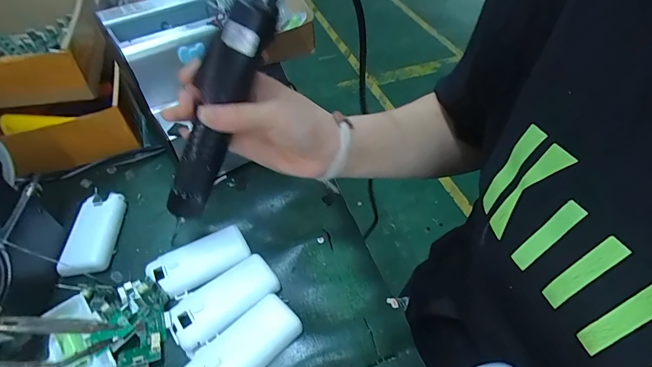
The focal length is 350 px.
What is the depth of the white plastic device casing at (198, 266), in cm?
33.1
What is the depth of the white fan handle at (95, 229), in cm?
35.6
